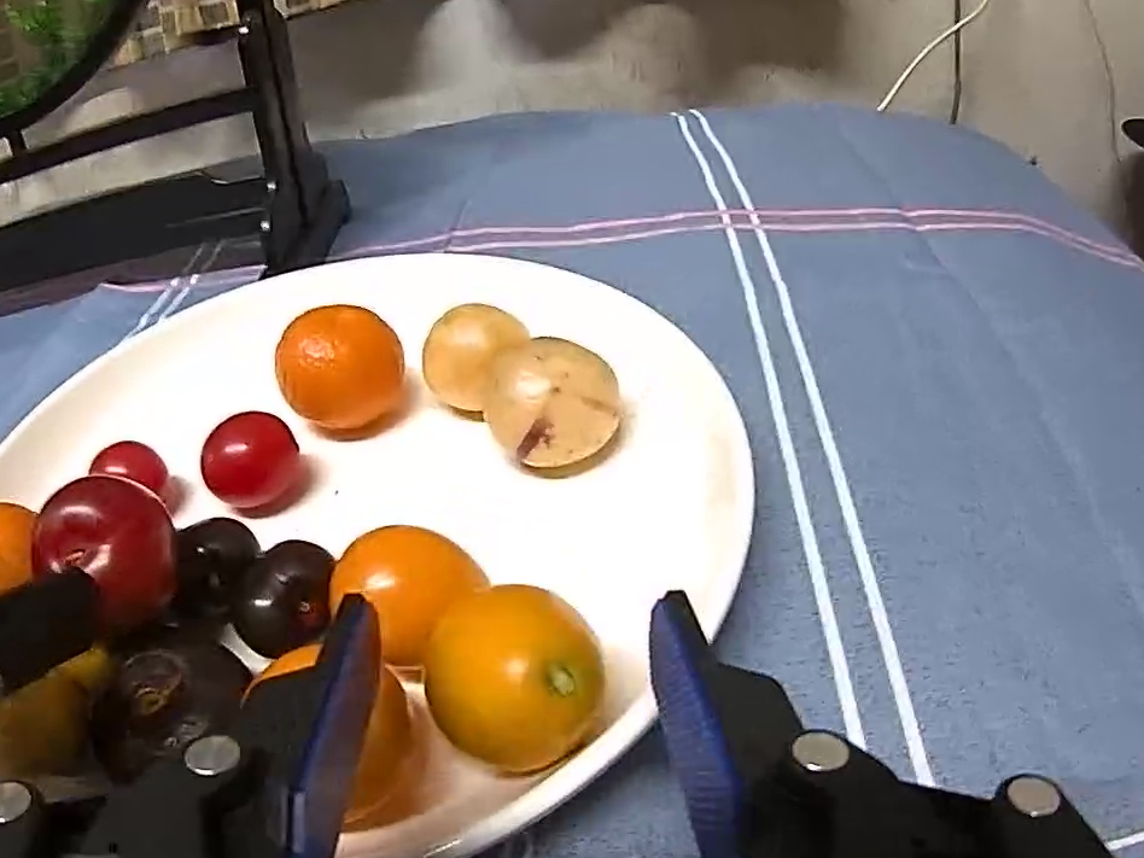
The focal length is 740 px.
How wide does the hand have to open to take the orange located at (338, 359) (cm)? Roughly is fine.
4

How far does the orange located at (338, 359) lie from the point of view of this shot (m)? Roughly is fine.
0.24

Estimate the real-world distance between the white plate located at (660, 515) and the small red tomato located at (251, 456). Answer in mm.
122

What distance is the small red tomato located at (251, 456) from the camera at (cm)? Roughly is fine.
22

